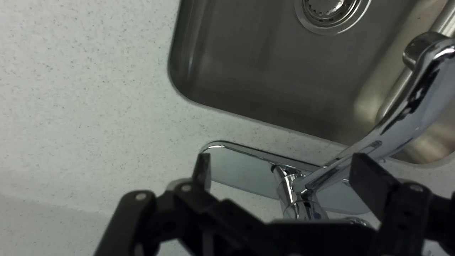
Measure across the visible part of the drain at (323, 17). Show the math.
Actual span ~ 10.0 cm
Edges: (297, 17), (361, 17)
Span in the image = 361 - 297 = 64 px
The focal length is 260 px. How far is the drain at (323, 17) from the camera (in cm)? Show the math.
Depth = focal length * actual span / span in the image = 260 * 10.0 / 64 = 40.6 cm
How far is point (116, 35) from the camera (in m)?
0.262
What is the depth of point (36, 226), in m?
0.335
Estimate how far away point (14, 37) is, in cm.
26.3
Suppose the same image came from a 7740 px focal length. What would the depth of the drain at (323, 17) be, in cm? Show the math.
Depth = focal length * actual span / span in the image = 7740 * 10.0 / 64 = 1209.4 cm
